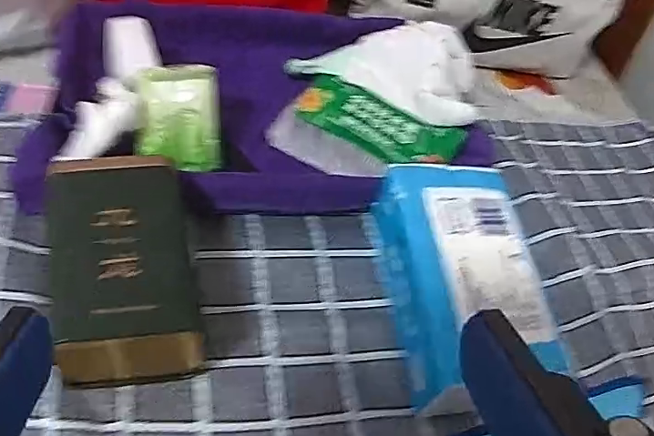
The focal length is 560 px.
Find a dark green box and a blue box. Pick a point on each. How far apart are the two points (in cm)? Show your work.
Dark green box: pixel (120, 259), depth ≈ 27.7 cm
Blue box: pixel (466, 259), depth ≈ 31.3 cm
Gap in the image plane ≈ 19.4 cm
Depth gap = 31.3 − 27.7 = 3.6 cm
Total distance = √(gap in the image plane² + depth gap²) = √(19.4² + 3.6²) = 19.7 cm
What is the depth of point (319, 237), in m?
0.383
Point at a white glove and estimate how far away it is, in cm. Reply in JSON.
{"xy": [425, 68], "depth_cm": 41.4}
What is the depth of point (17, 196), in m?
0.348
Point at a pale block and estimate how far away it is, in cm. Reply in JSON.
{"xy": [129, 45], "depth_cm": 41.4}
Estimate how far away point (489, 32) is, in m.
0.529
